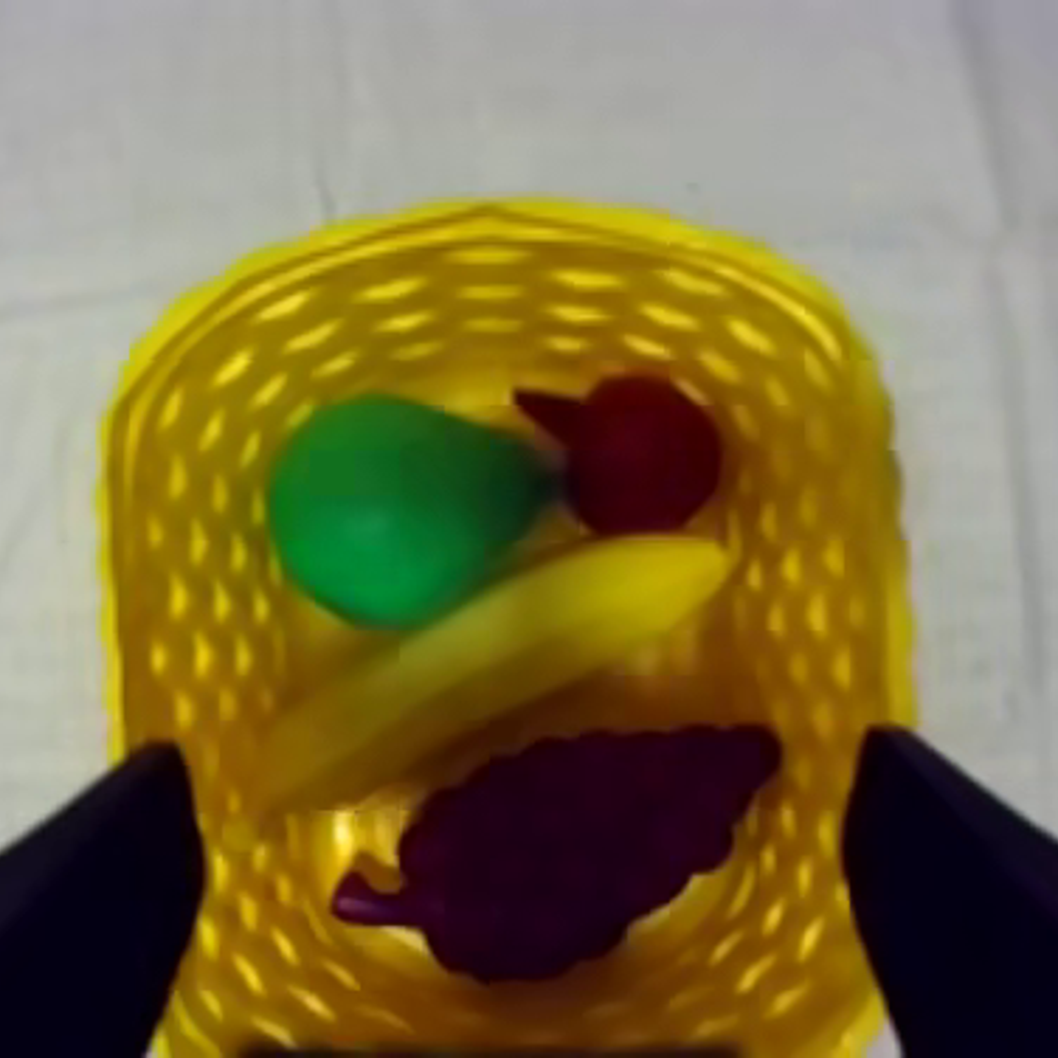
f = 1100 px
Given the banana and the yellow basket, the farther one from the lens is the banana.
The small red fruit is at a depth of 0.301 m.
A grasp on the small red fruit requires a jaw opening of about 0.044 m.
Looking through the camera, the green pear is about 0.279 m away.
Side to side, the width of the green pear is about 0.068 m.
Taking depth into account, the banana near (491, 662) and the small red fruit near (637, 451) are 0.070 m apart.
